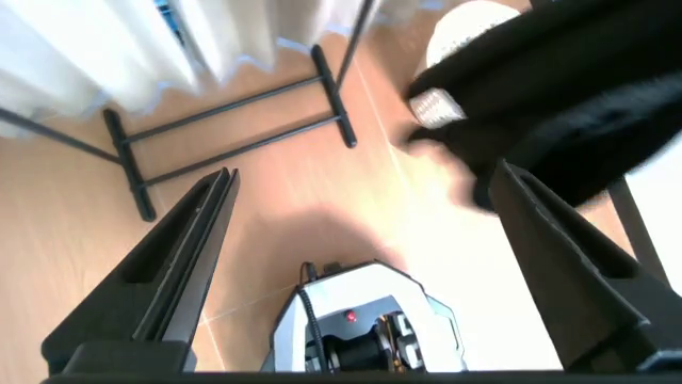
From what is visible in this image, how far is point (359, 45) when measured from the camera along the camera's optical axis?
4.474 ft

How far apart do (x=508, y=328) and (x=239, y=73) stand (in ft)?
4.577

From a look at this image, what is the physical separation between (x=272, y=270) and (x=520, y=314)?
0.962m

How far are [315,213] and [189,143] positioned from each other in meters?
0.511

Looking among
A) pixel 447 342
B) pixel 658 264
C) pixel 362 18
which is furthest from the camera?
pixel 658 264

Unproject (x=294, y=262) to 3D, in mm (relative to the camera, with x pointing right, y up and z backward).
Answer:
(-154, -256, -1233)

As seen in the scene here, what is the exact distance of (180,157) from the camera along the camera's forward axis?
47.88 inches

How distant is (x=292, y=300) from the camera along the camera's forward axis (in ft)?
3.175

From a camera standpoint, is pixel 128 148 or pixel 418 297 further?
pixel 128 148

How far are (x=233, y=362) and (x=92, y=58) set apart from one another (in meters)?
0.982

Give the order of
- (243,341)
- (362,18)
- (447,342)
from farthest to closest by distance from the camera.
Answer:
(243,341) > (447,342) > (362,18)

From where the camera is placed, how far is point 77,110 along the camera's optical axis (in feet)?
3.735

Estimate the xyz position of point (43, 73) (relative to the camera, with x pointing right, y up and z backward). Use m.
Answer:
(-0.776, 0.307, -0.910)

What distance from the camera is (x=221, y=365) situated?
3.736 ft

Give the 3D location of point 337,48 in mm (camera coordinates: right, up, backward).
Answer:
(-4, 548, -1349)

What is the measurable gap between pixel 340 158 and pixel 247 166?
337mm

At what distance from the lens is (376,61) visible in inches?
53.80

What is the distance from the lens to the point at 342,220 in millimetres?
1278

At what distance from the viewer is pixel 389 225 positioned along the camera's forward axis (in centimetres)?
130.1

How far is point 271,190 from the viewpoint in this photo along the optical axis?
1253 millimetres

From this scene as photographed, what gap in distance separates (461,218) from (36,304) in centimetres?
147.5

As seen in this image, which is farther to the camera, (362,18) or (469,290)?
(469,290)
